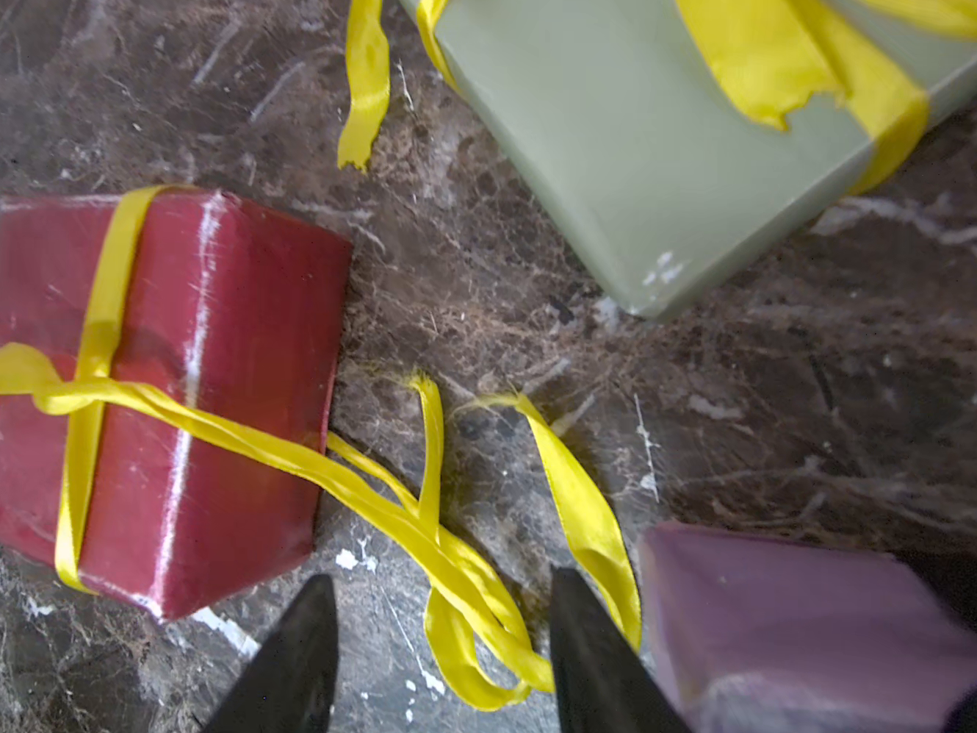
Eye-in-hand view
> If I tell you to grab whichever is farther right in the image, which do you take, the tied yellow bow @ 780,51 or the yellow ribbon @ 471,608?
The tied yellow bow
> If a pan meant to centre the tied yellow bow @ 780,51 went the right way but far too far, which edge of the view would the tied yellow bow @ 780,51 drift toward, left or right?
Left
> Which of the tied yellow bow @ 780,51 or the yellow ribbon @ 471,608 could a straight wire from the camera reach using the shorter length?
The tied yellow bow
